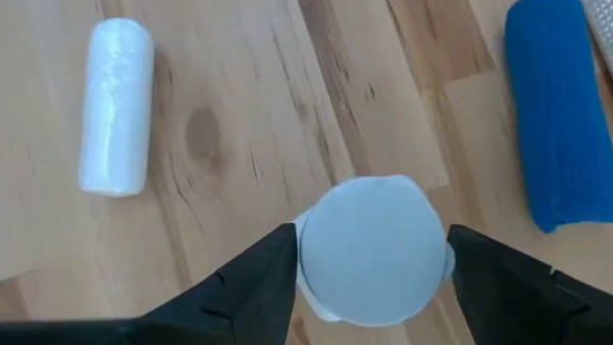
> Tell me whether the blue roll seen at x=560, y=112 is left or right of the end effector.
Right, as far as I can tell.
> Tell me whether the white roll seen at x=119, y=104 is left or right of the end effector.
Left, as far as I can tell.
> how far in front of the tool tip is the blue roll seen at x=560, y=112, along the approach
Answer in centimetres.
6.9 cm.
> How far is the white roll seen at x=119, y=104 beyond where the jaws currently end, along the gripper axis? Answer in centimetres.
6.5 cm in the pointing direction.
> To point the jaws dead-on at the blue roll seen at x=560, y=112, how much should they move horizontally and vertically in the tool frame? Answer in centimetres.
Aligning the claw with the blue roll seen at x=560, y=112 in the gripper's frame takes 8.8 cm right and 2.5 cm up.
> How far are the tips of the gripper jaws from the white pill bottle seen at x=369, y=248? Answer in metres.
It's 0.017 m.
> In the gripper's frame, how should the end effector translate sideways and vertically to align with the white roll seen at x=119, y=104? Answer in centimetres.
It's 10.7 cm left and 2.9 cm up in the gripper's frame.
